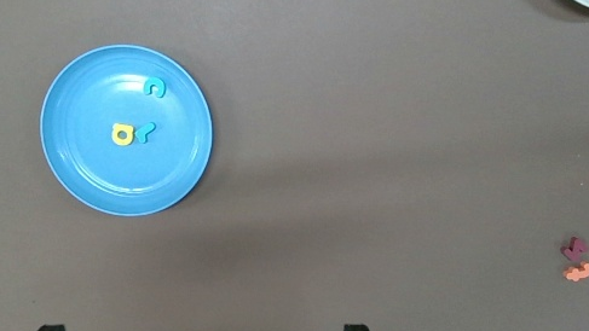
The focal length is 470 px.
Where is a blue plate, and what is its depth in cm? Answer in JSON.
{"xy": [126, 116], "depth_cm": 54.9}
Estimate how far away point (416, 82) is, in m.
0.539
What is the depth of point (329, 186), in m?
0.564
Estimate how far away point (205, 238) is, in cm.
58.0
